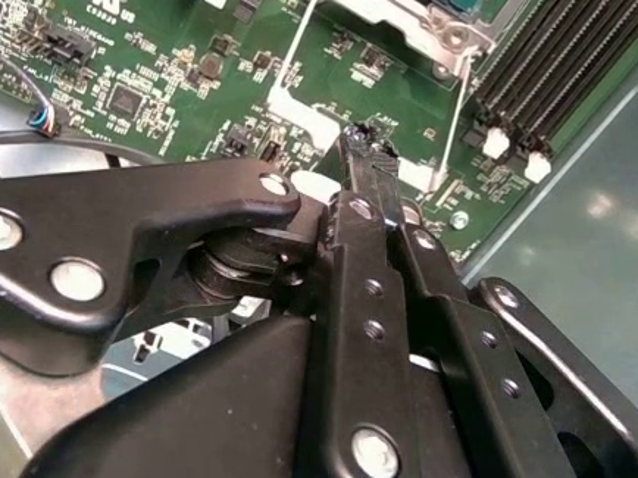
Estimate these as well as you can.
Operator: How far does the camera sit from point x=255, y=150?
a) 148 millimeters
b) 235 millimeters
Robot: b
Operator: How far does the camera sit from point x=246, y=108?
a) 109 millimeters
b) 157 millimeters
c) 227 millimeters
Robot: c
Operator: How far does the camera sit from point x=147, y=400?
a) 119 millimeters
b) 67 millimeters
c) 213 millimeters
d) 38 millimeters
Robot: b
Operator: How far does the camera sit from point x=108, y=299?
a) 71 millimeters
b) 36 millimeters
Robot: a
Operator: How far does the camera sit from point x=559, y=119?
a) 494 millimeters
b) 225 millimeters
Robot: b
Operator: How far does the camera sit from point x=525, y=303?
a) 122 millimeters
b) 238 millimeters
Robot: a
